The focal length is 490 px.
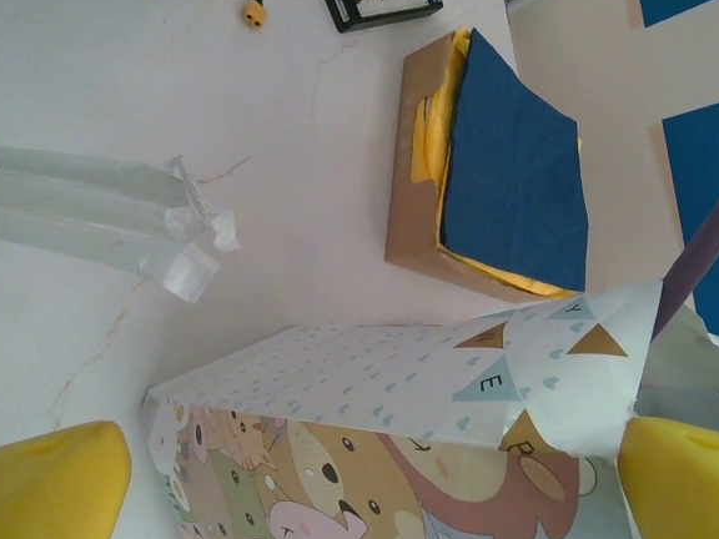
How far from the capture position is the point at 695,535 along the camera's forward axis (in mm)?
73

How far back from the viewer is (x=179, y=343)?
29.9cm

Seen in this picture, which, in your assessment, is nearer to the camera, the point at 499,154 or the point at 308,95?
the point at 308,95

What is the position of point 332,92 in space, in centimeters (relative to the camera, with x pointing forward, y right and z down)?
(40.2, -2.2, -14.6)

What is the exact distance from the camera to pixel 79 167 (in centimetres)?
12.3

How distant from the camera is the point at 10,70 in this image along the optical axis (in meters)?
0.256

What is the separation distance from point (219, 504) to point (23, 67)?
0.813ft

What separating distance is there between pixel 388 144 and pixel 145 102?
8.34 inches

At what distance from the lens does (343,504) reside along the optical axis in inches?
6.10

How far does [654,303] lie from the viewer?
123 millimetres

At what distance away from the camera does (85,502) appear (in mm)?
83

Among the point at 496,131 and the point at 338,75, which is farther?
the point at 496,131

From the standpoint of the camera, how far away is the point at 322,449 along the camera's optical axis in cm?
15.5

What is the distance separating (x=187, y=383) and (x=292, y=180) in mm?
168

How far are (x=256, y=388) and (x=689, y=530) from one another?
0.169 meters

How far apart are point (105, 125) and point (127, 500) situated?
0.213 m

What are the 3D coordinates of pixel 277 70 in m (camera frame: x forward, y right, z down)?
(0.368, -0.062, -0.150)

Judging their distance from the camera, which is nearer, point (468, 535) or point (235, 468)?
point (468, 535)

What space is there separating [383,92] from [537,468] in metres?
0.397

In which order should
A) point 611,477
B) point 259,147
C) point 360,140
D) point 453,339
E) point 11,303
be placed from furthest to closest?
point 360,140, point 259,147, point 11,303, point 453,339, point 611,477

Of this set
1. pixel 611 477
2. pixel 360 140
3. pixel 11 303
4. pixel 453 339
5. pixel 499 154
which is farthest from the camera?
pixel 499 154

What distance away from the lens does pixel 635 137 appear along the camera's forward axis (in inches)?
23.47

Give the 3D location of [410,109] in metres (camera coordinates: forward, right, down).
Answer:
(0.438, 0.045, -0.144)
